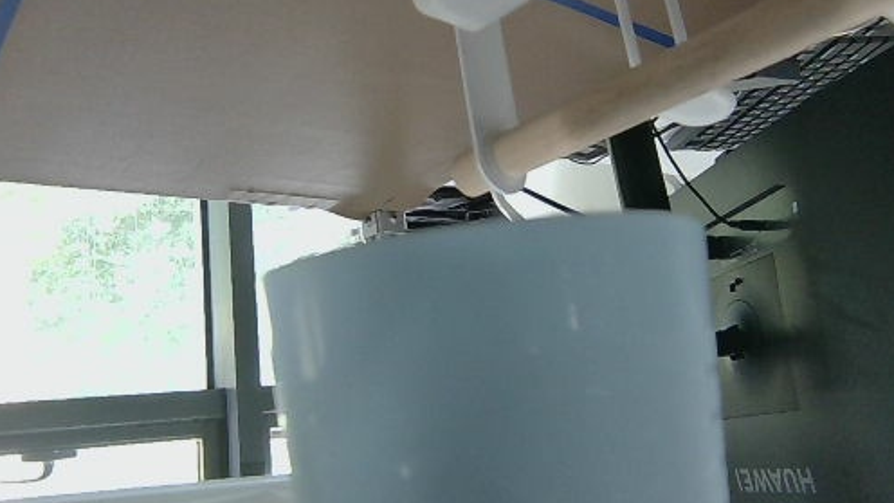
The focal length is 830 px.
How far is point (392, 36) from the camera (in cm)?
50.7
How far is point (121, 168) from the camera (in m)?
0.65
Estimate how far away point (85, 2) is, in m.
0.43
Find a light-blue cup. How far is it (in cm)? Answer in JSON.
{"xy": [498, 390], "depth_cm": 9.4}
